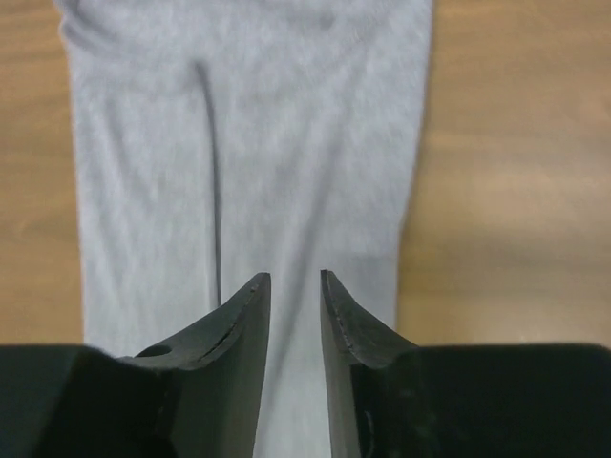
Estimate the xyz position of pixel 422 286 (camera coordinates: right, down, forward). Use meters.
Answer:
(0.056, 0.027, 0.182)

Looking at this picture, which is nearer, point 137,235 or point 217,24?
point 217,24

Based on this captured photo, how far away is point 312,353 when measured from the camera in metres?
0.200

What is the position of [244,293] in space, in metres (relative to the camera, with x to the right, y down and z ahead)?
(-0.019, 0.019, 0.117)

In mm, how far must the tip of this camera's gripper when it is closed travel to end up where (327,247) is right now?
47

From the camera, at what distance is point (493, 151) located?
16.8 centimetres

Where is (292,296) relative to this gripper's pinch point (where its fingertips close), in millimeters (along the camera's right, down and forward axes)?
(-2, 15, 51)

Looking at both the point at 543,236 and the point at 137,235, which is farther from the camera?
the point at 137,235

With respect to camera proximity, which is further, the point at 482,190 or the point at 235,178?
the point at 235,178

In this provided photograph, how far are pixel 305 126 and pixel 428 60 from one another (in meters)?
0.064

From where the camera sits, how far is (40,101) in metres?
0.231

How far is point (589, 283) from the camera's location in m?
0.163

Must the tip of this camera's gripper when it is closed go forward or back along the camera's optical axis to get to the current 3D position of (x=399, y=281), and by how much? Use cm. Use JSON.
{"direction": "forward", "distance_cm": 3.6}

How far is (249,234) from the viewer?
203mm

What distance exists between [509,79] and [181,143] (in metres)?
0.165

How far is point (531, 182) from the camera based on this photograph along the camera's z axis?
0.165 metres

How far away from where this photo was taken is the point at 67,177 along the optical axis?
0.759 ft

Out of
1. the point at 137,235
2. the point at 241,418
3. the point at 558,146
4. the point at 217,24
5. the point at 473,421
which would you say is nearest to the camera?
the point at 473,421

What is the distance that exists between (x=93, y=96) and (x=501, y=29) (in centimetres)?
21.9

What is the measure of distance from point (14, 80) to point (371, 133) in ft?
0.745

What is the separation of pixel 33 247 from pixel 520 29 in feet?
0.986

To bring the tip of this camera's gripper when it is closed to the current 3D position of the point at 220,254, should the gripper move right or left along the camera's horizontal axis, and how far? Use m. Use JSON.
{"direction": "left", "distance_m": 0.043}

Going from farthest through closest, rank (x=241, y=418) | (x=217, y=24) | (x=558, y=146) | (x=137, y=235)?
(x=137, y=235) → (x=217, y=24) → (x=558, y=146) → (x=241, y=418)

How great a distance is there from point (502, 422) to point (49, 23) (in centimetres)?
29.3

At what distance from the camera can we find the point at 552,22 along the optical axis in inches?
6.18

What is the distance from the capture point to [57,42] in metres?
0.223

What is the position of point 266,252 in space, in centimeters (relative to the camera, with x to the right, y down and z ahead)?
(-2.1, 1.1, 20.1)
